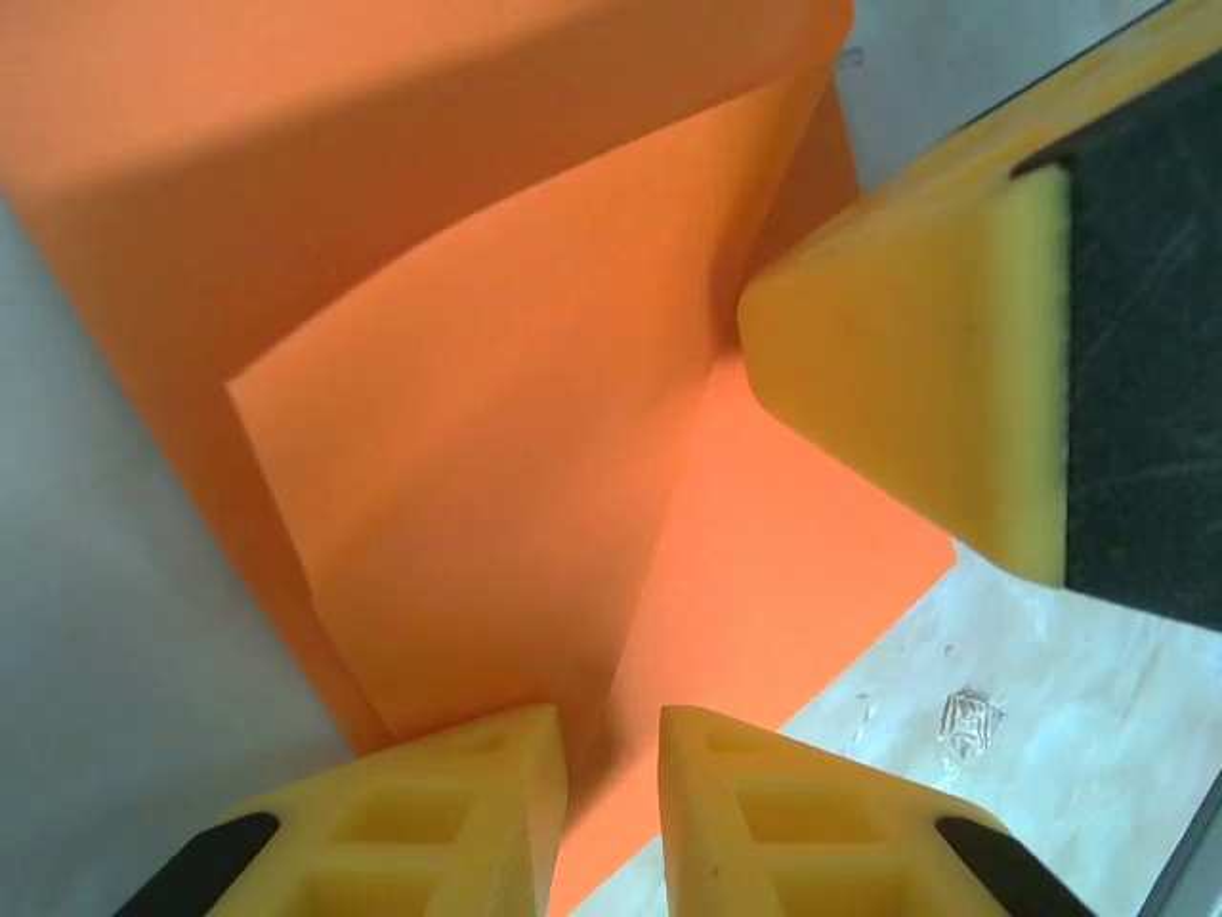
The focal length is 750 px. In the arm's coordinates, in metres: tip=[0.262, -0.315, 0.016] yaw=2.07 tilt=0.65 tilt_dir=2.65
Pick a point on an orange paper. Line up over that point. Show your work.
Orange paper: pixel (405, 262)
Spot straight below the gripper: (589, 727)
Offset right in the image ~ -0.023 m
Offset up in the image ~ 0.057 m
Image right, in the arm's axes = (cos(yaw), sin(yaw)) = (cos(2.07), sin(2.07)) = (-0.479, 0.878)
Image up, in the arm's axes = (-sin(yaw), cos(yaw)) = (-0.878, -0.479)
Move = offset right * image right + offset up * image up = -0.023 * (-0.479, 0.878) + 0.057 * (-0.878, -0.479) = (-0.039, -0.047) m
Target = tip + move = (0.262, -0.315) + (-0.039, -0.047) = (0.223, -0.362) m
Length of the move = sqrt((-0.039)**2 + (-0.047)**2) = 0.061 m
Lined up to begin with (within 0.02 m)? 0.061 >= 0.02, so no
